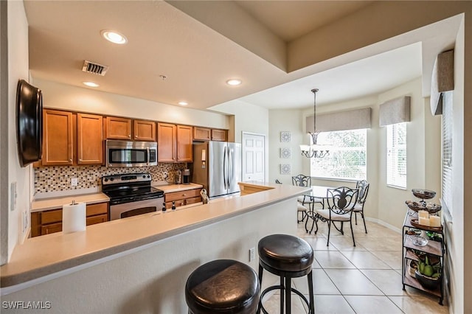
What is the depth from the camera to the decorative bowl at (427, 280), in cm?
197.0
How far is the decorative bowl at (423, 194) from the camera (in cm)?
226.8
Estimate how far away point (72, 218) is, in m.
1.015
